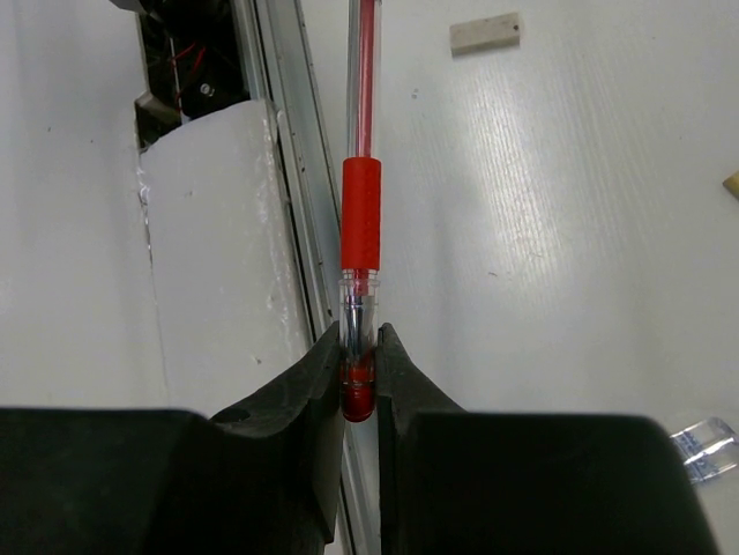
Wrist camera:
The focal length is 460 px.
Point x=21, y=43 and the paler eraser block at x=485, y=32: which one is nearer to the camera? The paler eraser block at x=485, y=32.
Say the depth of the thin red pen at x=360, y=213. I need it in cm. 11.5 cm.
camera to point x=159, y=303 distance pls
I need it in cm. 42.7 cm.
How far from point x=159, y=303 is the thin red pen at x=360, y=213 in cm? 37.5 cm.
Give the 3D distance separating the paler eraser block at x=485, y=32 and point x=307, y=172. I need it in cm. 18.6 cm.
